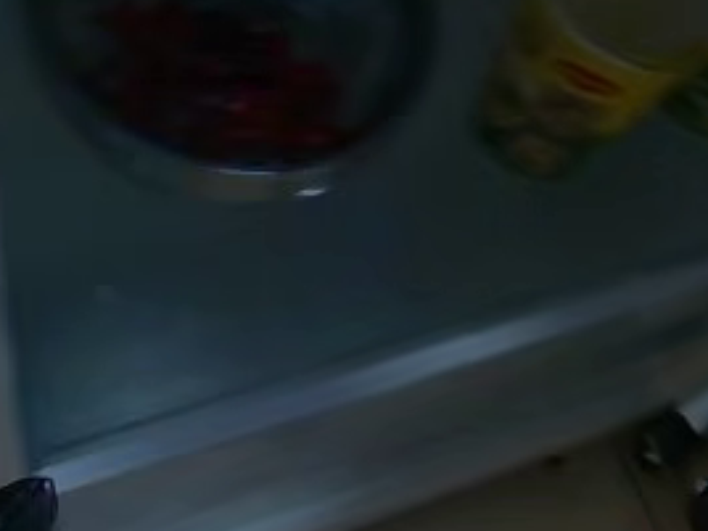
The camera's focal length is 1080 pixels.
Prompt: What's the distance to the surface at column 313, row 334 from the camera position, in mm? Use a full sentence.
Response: From where the picture was taken, the surface at column 313, row 334 is about 469 millimetres away.

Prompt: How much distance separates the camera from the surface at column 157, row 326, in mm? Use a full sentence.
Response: In camera coordinates, the surface at column 157, row 326 has a depth of 451 millimetres.

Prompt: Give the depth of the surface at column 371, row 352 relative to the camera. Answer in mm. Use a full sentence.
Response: In camera coordinates, the surface at column 371, row 352 has a depth of 473 millimetres.

